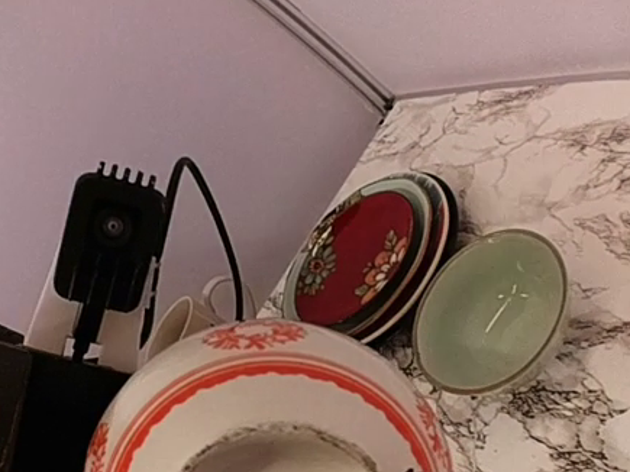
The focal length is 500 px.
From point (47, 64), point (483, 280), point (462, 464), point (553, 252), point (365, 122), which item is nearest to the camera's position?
point (553, 252)

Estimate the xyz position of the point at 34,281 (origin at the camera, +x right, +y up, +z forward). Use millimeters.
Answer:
(-386, -61, 610)

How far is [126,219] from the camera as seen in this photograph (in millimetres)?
180

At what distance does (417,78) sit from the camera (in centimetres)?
70.2

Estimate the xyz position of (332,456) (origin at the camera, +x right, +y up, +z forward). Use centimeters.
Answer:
(0.4, -4.3, 9.1)

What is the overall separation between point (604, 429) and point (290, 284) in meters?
0.373

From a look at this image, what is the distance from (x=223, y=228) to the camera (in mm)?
719

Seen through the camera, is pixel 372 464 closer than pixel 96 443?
Yes

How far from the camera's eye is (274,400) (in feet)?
0.339

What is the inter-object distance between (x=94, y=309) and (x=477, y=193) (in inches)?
15.69

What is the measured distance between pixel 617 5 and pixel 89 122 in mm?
640

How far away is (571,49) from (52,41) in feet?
2.108

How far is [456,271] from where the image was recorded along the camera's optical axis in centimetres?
36.0

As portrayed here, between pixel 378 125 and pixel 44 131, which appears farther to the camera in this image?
pixel 378 125

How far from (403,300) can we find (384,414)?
31.1 centimetres

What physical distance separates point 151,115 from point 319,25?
0.288 m

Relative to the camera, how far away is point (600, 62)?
42.7cm

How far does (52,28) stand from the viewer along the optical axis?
585 millimetres

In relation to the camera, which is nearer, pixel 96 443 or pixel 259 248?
pixel 96 443

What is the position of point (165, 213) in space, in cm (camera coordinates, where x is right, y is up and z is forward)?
(-5.7, 0.9, 18.5)

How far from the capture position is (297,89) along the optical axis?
0.758 m

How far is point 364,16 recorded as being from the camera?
24.97 inches

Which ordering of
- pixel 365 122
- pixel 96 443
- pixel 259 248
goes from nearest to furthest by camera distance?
pixel 96 443
pixel 259 248
pixel 365 122
